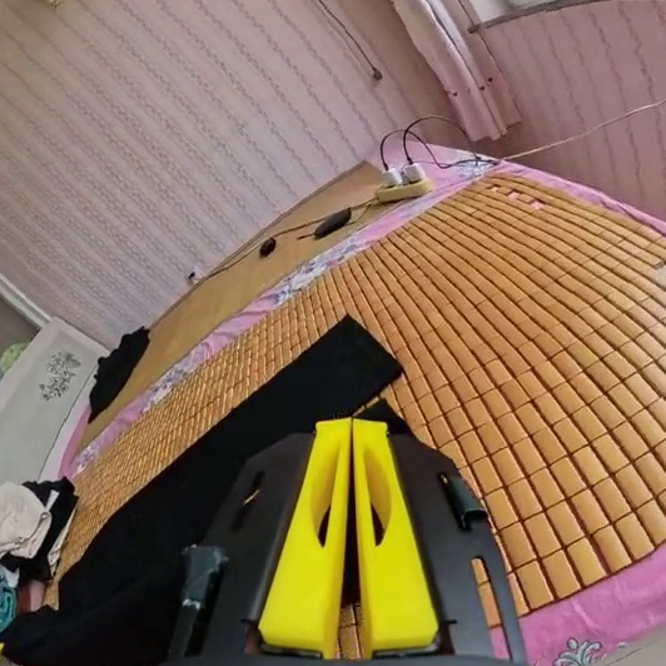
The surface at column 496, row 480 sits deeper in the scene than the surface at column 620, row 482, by 6.0 cm.
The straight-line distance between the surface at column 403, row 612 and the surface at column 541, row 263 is 45.4 cm.
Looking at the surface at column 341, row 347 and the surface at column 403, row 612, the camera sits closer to the surface at column 403, row 612.
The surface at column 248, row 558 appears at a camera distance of 6.2 cm.
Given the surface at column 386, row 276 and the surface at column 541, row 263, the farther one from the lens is the surface at column 386, row 276.
